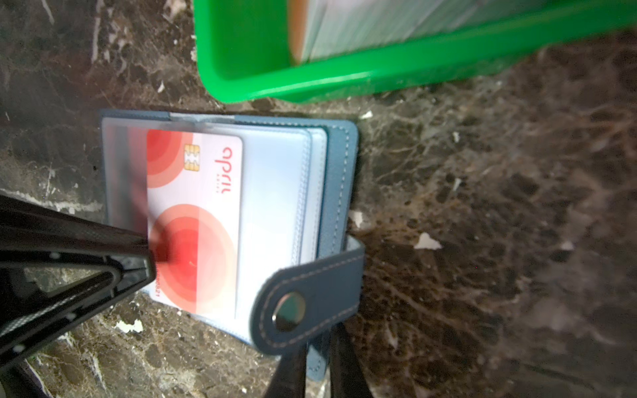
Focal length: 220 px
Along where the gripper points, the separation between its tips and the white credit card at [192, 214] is 1.3 inches.
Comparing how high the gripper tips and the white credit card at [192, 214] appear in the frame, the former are lower.
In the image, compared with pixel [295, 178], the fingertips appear lower.
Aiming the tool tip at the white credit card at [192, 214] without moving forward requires 2.4 inches left and 1.4 inches up.
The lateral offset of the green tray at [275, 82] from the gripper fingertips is 0.4 inches left.
